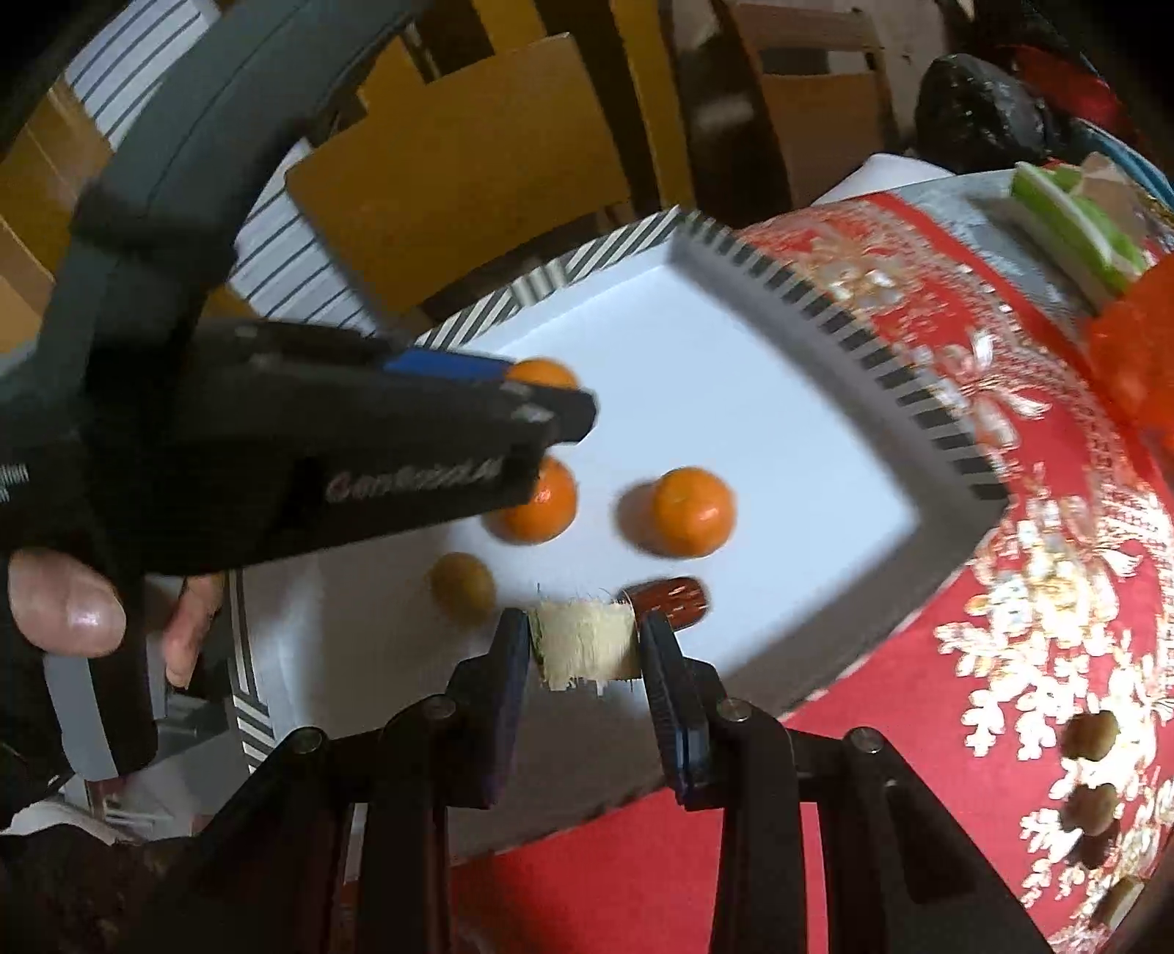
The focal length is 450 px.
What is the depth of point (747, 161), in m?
0.536
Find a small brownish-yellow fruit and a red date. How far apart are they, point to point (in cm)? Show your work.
Small brownish-yellow fruit: pixel (463, 580), depth ≈ 16.4 cm
Red date: pixel (672, 599), depth ≈ 14.7 cm
Offset in the image plane ≈ 7.5 cm
Depth offset = 16.4 - 14.7 = 1.7 cm
Straight-line distance = √(offset in the image plane² + depth offset²) = √(7.5² + 1.7²) = 7.7 cm
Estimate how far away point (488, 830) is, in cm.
13.8
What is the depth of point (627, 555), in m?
0.172
